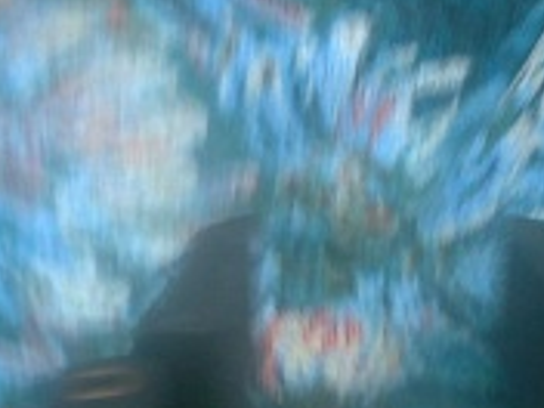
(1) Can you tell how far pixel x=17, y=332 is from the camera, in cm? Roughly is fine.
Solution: 12 centimeters
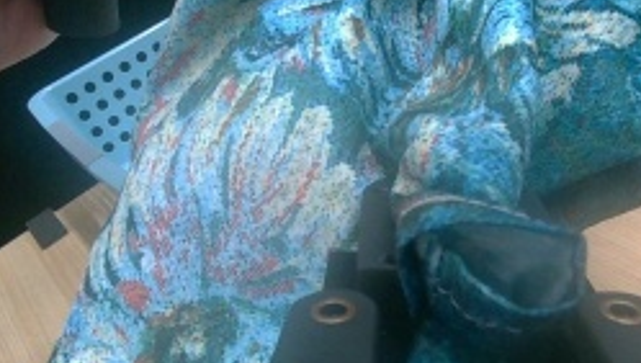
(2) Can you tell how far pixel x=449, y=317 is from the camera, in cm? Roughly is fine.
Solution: 8 centimeters
